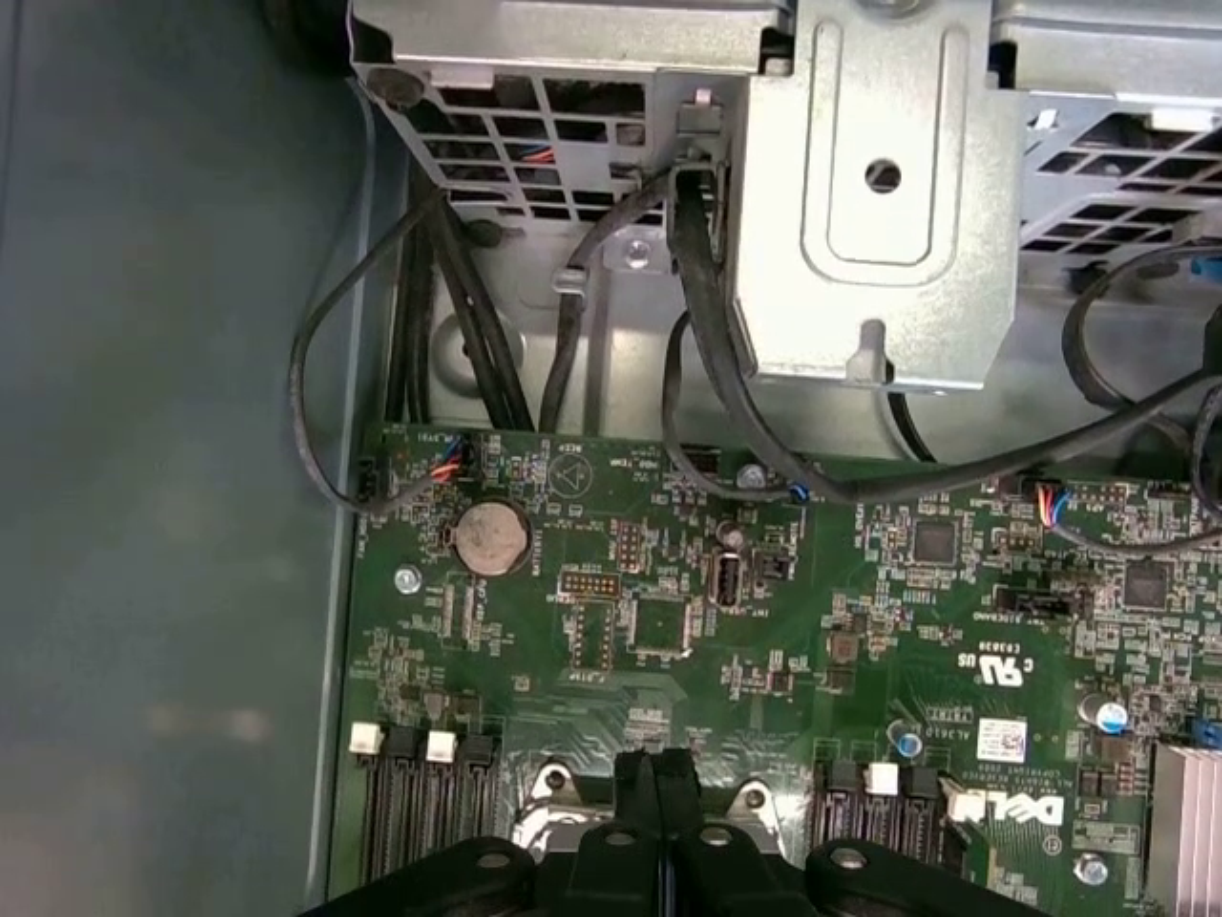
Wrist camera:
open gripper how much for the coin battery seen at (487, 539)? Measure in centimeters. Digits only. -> 2.2
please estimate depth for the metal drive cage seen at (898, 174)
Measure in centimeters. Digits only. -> 13.1
